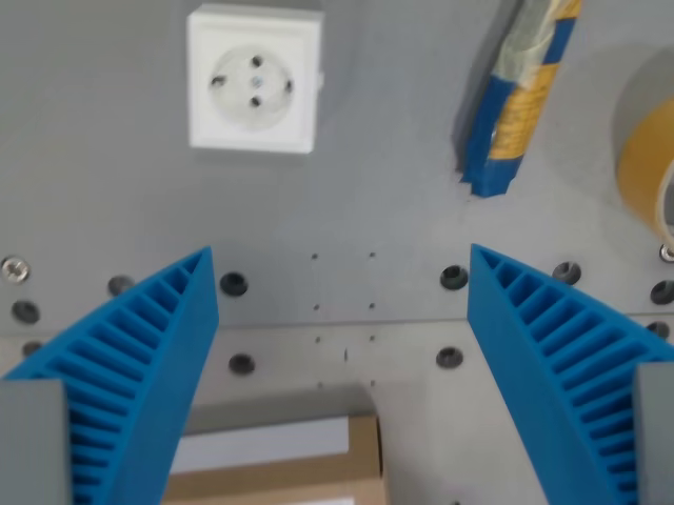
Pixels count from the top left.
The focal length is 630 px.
### What's the distance to the spot at (334, 387) from the camera position?
A. 0.443 m
B. 0.231 m
C. 0.848 m
D. 0.121 m
A

### What's the distance to the spot at (438, 441) from the camera position?
A. 0.656 m
B. 0.464 m
B

### What's the distance to the spot at (403, 418) from the camera position?
A. 0.730 m
B. 0.455 m
C. 0.283 m
D. 1.171 m
B

### What's the distance to the spot at (419, 396) from the camera position?
A. 0.300 m
B. 0.447 m
C. 0.202 m
D. 0.664 m
B

### What's the distance to the spot at (593, 87) from the camera position?
A. 0.502 m
B. 0.356 m
B

### What's the distance to the spot at (531, 126) from the camera position?
A. 1.589 m
B. 0.157 m
C. 0.339 m
D. 0.734 m
C

